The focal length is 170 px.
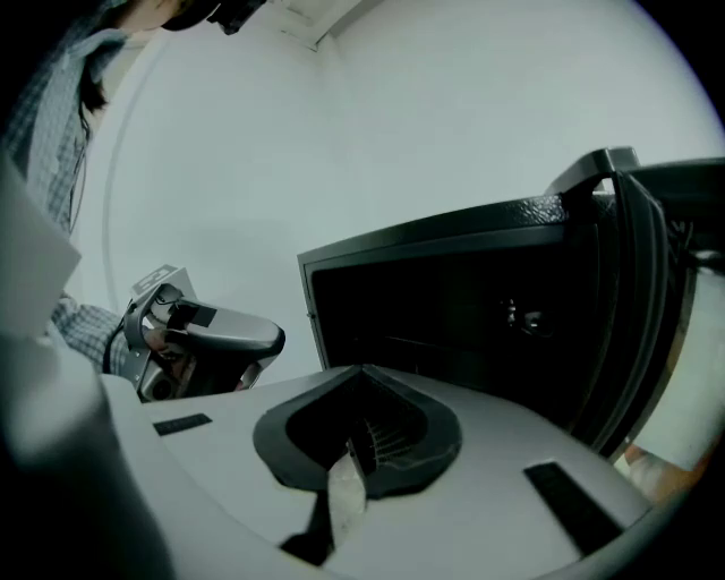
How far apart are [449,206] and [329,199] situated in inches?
19.59

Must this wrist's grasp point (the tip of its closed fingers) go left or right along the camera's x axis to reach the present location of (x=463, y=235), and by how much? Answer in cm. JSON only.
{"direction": "right", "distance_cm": 8.2}

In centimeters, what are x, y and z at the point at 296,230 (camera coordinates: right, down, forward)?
(-24.3, -20.7, 60.7)

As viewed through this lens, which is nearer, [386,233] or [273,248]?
[386,233]

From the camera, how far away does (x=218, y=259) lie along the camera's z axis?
42.3cm

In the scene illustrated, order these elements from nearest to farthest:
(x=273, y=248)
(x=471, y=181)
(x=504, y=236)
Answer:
(x=504, y=236) < (x=471, y=181) < (x=273, y=248)

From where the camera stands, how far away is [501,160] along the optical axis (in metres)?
0.335

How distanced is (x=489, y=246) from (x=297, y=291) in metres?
0.602

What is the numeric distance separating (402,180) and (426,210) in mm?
149

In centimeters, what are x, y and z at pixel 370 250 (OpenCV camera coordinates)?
(1.0, -3.5, 17.1)

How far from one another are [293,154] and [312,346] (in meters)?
0.791

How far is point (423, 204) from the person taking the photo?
53.3 cm

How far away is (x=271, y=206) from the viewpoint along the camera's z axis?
0.539 meters

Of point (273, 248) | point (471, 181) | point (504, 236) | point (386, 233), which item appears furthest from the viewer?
point (273, 248)

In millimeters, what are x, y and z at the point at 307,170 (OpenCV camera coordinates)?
(-227, -489, 632)

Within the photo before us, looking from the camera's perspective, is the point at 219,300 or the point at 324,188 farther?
the point at 324,188

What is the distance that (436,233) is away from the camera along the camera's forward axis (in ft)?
0.410

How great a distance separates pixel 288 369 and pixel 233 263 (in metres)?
0.416

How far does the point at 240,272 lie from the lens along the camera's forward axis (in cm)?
47.2

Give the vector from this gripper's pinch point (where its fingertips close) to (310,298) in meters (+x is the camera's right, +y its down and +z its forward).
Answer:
(-0.074, -0.032, 0.165)

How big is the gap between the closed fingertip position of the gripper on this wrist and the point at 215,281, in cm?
52.7

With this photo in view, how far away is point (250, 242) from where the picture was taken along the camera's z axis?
1.623ft

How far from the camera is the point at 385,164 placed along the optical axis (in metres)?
0.589

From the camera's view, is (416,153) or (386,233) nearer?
(386,233)

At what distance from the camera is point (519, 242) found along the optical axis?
0.087m

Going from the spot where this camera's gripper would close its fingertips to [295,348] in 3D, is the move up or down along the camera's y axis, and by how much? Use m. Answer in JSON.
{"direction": "down", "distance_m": 0.181}

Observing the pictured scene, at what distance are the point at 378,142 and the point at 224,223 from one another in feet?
2.135
